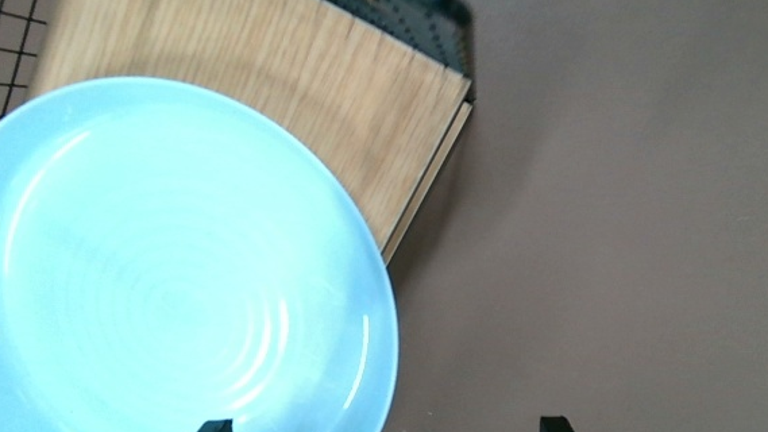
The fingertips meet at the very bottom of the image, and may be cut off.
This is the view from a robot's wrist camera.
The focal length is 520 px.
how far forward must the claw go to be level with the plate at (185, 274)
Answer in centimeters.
4.6 cm

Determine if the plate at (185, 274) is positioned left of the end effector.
Yes

